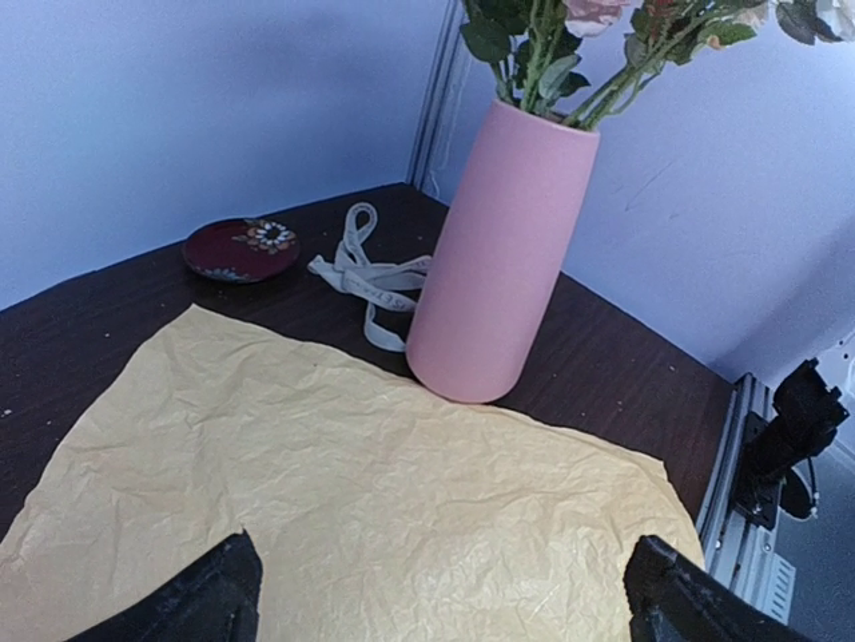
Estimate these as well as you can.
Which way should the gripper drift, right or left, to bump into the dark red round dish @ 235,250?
Left
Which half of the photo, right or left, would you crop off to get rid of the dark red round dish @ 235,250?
Left
